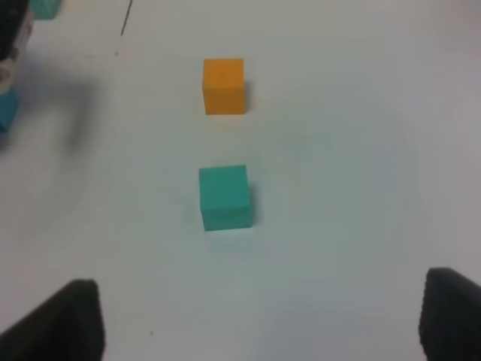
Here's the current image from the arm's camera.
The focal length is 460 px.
The gripper backs away from the orange block at (x=222, y=84) by moving to the right.
In image terms, the vertical direction the teal-green cube at (x=226, y=207) must move to reach the blue block at (x=9, y=101) is up.
to line up with the gripper, the blue block at (x=9, y=101) should go in the frame to the right.
The answer for where the orange block at (x=222, y=84) is vertically in the image relative to the teal-green cube at (x=226, y=207) is up.
Carrying the teal-green cube at (x=226, y=207) to the blue block at (x=9, y=101) means a horizontal move to the left in the frame.
